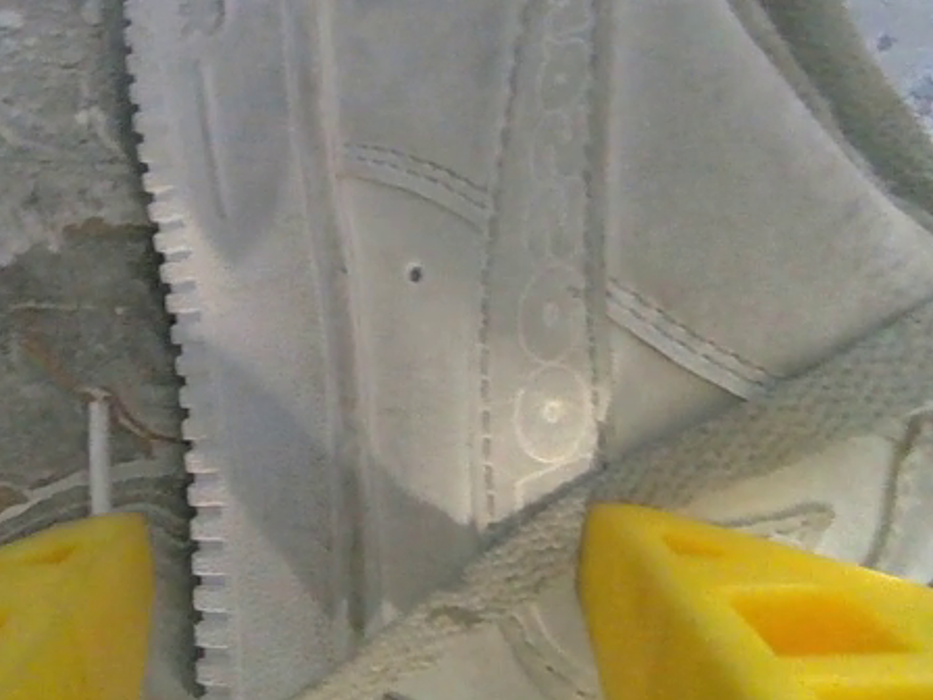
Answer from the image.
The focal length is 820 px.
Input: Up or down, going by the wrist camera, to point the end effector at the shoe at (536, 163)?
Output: In the wrist camera frame, the gripper points at the shoe at (536, 163) by going up.
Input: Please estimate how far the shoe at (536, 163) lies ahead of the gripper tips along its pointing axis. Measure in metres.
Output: Depth-wise, along the approach, the shoe at (536, 163) lies in front of the fingers by 0.015 m.
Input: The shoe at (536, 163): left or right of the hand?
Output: Compared with the jaws, the shoe at (536, 163) is off to the right.
